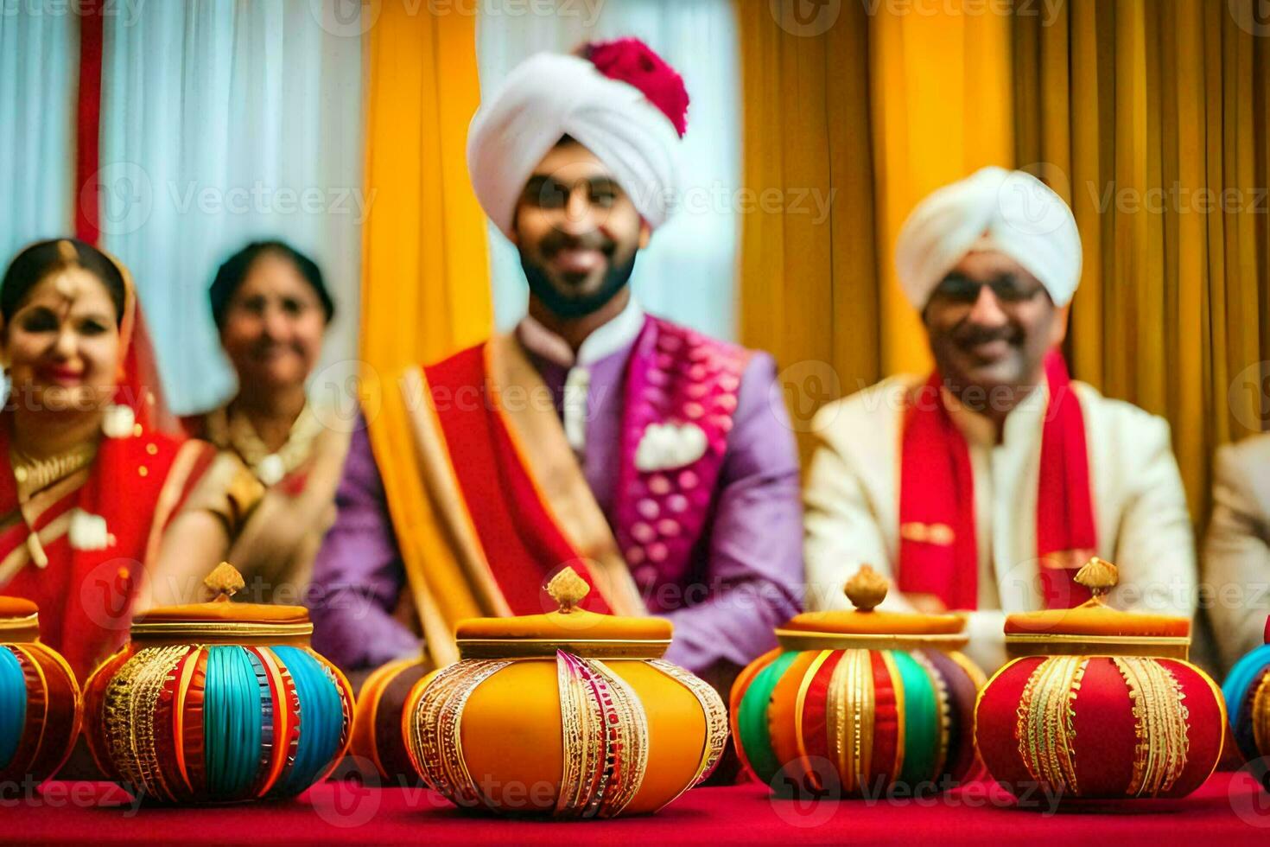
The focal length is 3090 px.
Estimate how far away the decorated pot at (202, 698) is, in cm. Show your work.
Edge pixels: (83, 695), (353, 695)
Physical size: about 27.0 cm
Size in the image = 353 - 83 = 270 px
Distance from the camera = focal length * physical size / size in the image = 3090 * 27.0 / 270 = 309.0 cm
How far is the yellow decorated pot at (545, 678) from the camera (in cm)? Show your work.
Edge pixels: (402, 720), (729, 722)
Physical size: about 32.1 cm
Size in the image = sqrt((729 - 402)^2 + (722 - 720)^2) = 327 px
Distance from the camera = focal length * physical size / size in the image = 3090 * 32.1 / 327 = 303.3 cm
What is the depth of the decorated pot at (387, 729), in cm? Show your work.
Edge pixels: (401, 659), (386, 783)
Physical size: about 13.9 cm
Size in the image = sqrt((401 - 386)^2 + (783 - 659)^2) = 125 px
Distance from the camera = focal length * physical size / size in the image = 3090 * 13.9 / 125 = 343.6 cm
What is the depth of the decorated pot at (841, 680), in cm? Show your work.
Edge pixels: (734, 682), (983, 680)
Physical size: about 25.8 cm
Size in the image = sqrt((983 - 734)^2 + (682 - 680)^2) = 249 px
Distance from the camera = focal length * physical size / size in the image = 3090 * 25.8 / 249 = 320.2 cm
